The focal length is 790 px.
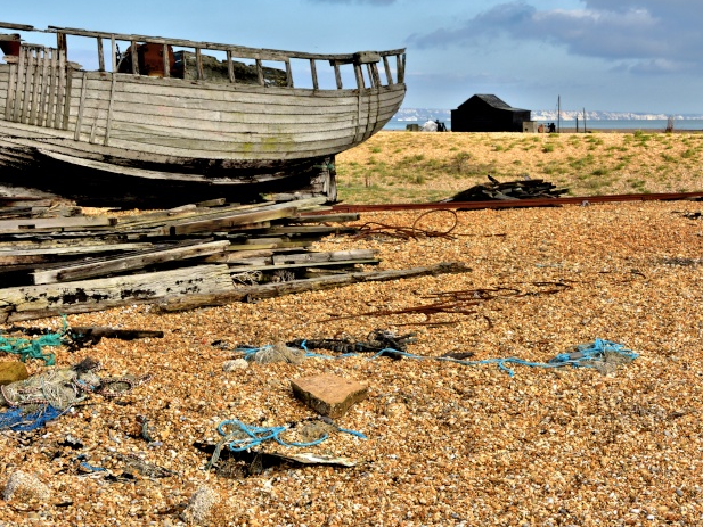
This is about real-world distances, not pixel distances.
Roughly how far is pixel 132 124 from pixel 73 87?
4.43ft

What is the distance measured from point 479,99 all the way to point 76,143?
50.6m

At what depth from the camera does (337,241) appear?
57.4 feet

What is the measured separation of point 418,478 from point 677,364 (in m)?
3.98

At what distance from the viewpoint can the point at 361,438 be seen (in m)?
6.93

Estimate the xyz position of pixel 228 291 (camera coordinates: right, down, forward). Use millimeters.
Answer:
(-1868, 428, 11910)

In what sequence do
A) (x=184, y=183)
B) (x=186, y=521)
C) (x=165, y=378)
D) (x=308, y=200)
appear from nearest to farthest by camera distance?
(x=186, y=521)
(x=165, y=378)
(x=308, y=200)
(x=184, y=183)

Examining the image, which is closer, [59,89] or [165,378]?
[165,378]

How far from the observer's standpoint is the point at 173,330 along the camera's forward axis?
33.6 ft

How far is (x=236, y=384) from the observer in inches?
315

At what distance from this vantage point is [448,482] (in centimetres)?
620

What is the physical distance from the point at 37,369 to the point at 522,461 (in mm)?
5275

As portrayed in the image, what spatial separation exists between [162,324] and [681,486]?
6.75 meters

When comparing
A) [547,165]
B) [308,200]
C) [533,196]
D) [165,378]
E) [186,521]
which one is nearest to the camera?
[186,521]

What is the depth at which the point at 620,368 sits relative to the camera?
8.67 m

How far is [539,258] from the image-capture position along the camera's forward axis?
1492 cm

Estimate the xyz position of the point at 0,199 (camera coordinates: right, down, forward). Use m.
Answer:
(-6.96, -1.27, 15.34)

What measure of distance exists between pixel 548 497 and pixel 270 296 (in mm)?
7046

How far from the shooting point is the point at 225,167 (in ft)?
58.5

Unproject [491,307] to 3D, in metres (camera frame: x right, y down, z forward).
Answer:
(2.00, 0.63, 11.36)

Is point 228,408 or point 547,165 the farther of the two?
point 547,165

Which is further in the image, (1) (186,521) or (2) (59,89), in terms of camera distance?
(2) (59,89)

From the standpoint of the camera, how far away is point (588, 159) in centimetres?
3560
